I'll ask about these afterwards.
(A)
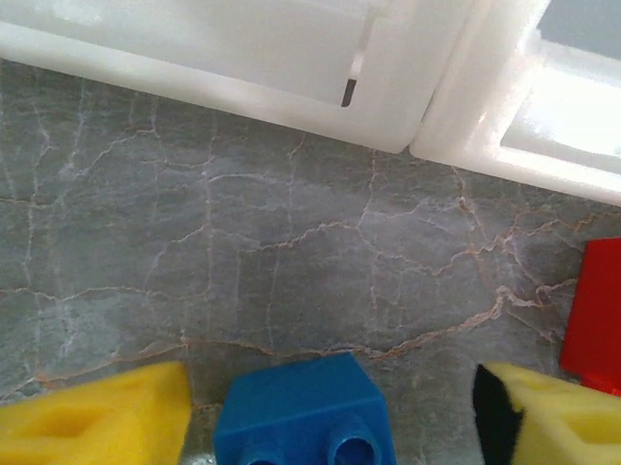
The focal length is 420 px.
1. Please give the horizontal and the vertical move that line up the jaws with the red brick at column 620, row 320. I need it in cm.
Right by 7.3 centimetres / up by 0.7 centimetres
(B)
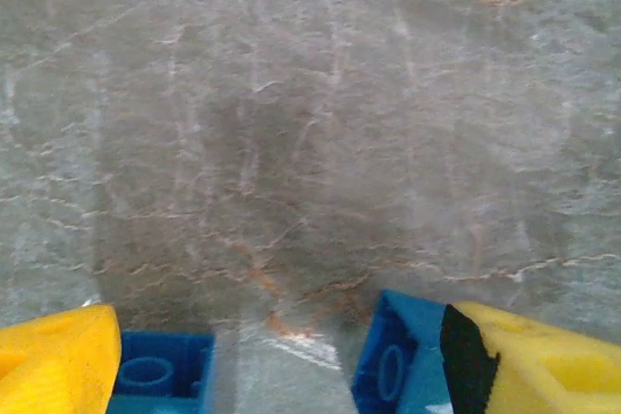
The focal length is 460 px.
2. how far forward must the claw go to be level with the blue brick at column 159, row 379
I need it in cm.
Around 0.8 centimetres
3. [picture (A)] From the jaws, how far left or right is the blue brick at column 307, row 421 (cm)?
Left by 0.4 centimetres
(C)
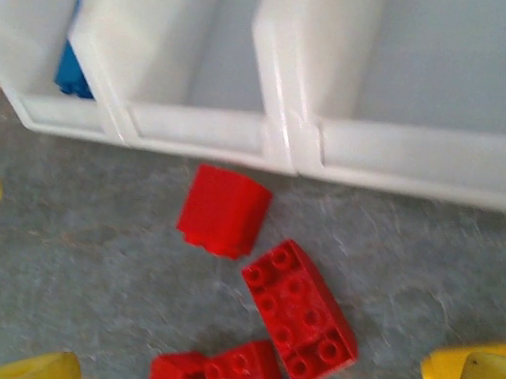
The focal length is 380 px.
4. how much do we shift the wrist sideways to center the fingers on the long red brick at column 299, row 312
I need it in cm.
Right by 1.3 centimetres
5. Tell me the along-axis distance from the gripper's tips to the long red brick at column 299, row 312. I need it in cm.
Around 7.1 centimetres
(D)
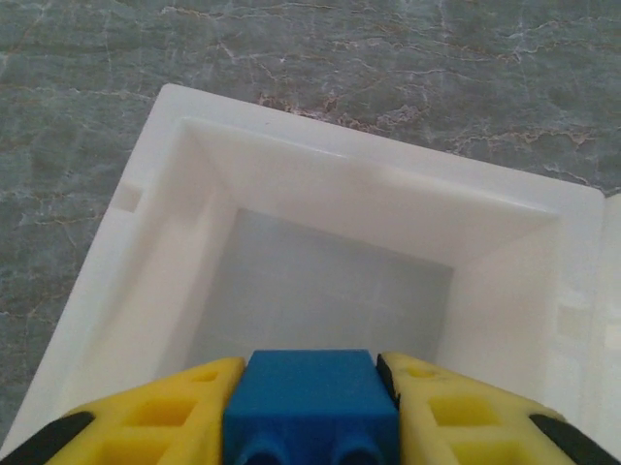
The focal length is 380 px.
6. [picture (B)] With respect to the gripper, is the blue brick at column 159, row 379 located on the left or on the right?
Left
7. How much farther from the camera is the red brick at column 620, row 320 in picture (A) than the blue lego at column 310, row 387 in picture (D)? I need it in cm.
2.6 centimetres
